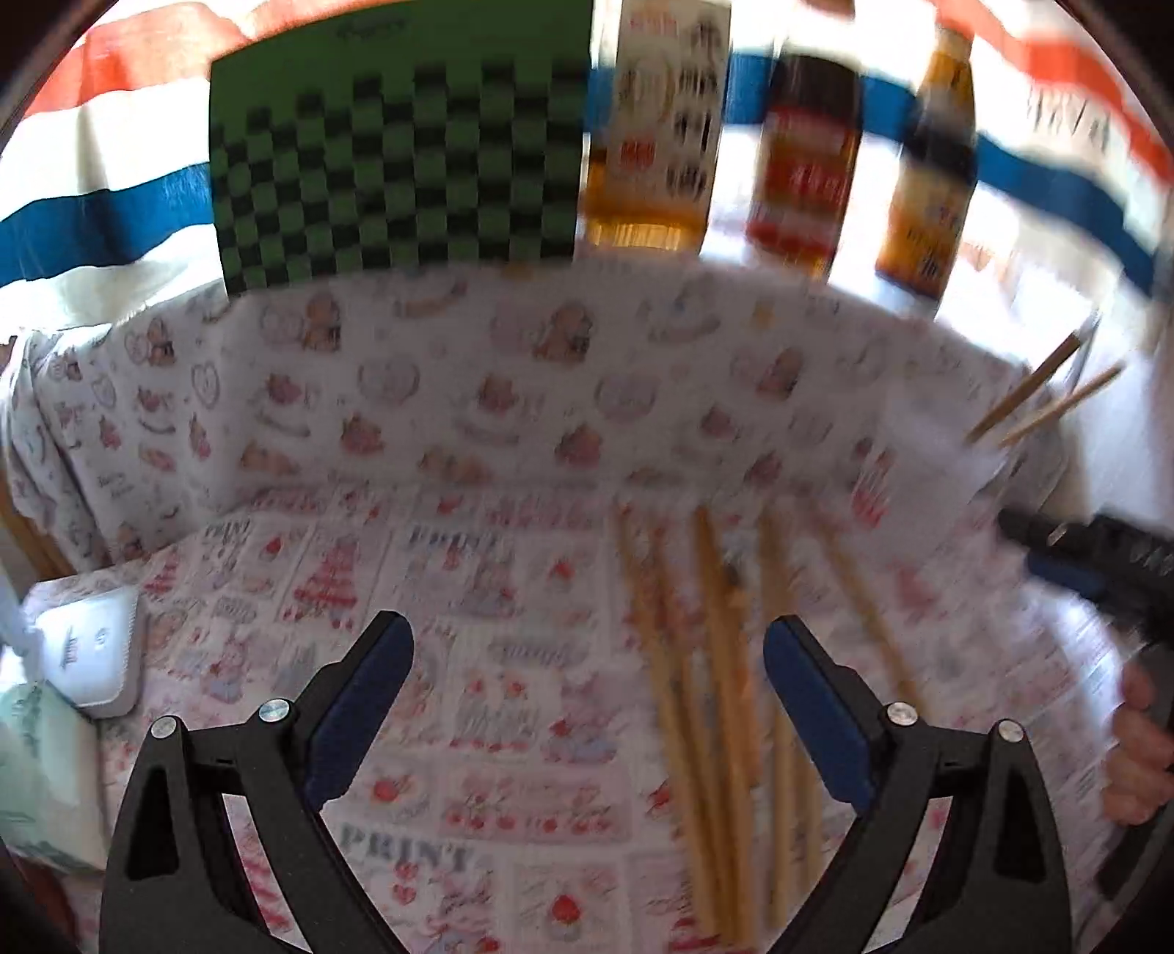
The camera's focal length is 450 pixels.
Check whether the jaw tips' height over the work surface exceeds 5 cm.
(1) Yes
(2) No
1
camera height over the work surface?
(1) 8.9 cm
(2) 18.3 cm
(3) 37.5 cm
2
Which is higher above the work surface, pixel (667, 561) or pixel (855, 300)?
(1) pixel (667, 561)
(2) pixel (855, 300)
2
